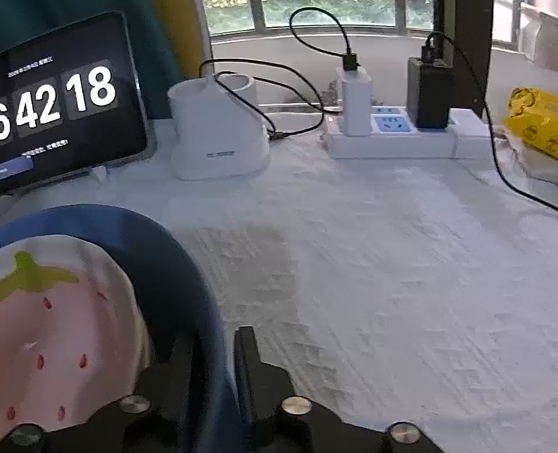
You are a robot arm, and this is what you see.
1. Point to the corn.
I can't find the corn in this picture.
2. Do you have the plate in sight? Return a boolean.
True
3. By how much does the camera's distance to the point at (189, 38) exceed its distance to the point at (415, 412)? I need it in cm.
About 17.7 cm further away.
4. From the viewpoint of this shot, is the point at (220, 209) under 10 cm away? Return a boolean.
False
